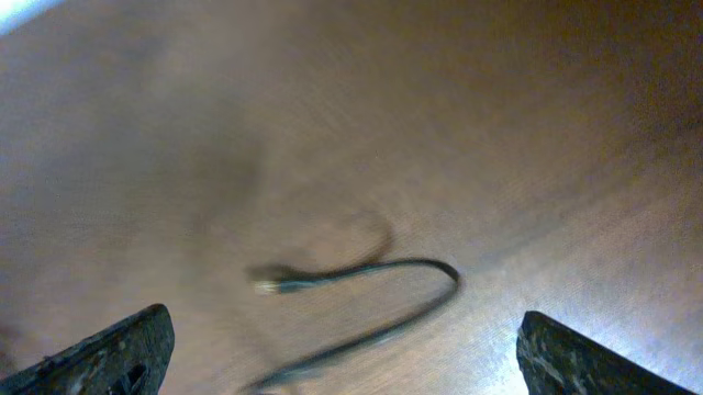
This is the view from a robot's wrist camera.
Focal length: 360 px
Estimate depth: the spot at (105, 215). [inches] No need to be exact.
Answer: 12 inches
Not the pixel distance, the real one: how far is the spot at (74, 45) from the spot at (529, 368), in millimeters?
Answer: 430 millimeters
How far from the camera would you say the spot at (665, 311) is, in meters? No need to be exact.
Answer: 0.26 meters
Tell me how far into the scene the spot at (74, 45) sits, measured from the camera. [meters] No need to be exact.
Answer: 0.33 meters
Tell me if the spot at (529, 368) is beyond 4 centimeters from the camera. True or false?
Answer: true
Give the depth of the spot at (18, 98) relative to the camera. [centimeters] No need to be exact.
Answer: 33 centimeters
